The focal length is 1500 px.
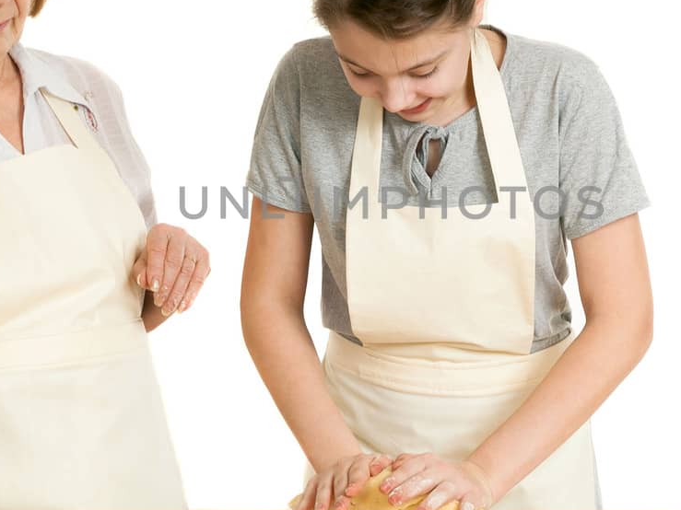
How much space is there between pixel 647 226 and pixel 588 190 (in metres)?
1.68

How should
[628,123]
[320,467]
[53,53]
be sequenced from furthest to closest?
[628,123] > [53,53] > [320,467]

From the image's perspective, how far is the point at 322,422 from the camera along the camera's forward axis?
2.32 metres

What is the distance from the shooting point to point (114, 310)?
2532mm

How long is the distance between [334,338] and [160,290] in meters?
0.32

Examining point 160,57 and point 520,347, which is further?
point 160,57

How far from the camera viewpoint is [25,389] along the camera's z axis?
2.40 m

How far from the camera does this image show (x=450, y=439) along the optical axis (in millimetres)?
2474

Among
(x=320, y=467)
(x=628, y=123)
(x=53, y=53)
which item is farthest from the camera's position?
(x=628, y=123)

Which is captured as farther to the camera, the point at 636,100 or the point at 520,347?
the point at 636,100

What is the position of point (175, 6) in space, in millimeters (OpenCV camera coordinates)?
(-441, -664, 4009)

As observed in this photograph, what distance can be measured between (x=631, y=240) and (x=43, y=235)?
94 centimetres

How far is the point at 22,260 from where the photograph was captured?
241cm

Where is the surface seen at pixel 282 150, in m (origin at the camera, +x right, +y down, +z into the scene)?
(-0.10, -0.17, 2.48)

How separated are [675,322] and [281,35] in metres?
1.31

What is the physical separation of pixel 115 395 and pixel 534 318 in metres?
0.70

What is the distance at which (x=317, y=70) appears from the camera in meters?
2.46

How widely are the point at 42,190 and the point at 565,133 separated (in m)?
0.85

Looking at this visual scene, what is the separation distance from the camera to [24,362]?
2.40 m

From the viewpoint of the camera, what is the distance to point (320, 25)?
2318mm

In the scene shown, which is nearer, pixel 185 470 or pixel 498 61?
pixel 498 61

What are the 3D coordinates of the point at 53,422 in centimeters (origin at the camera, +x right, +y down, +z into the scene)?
(-46, 27, 242)

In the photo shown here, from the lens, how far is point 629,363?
2.31 meters
